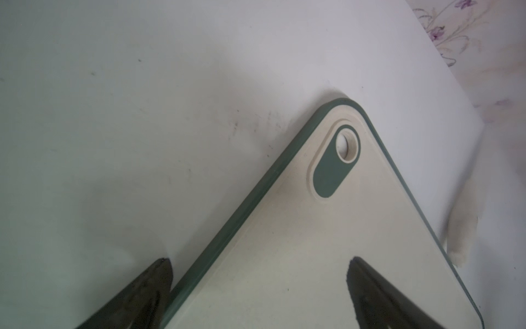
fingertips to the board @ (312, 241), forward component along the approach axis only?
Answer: It's 2.7 centimeters.
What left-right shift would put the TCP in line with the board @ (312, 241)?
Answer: Just about 3.5 centimeters right.
